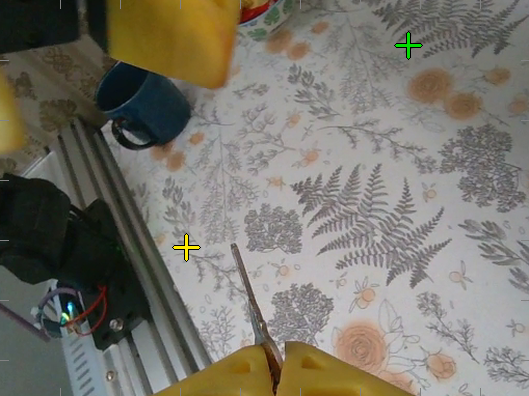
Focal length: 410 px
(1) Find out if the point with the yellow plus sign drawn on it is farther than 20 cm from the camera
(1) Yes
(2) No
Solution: (1)
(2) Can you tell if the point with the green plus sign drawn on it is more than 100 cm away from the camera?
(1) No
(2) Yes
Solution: (1)
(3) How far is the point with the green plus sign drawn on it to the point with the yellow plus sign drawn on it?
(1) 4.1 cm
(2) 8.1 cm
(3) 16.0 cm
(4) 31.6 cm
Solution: (4)
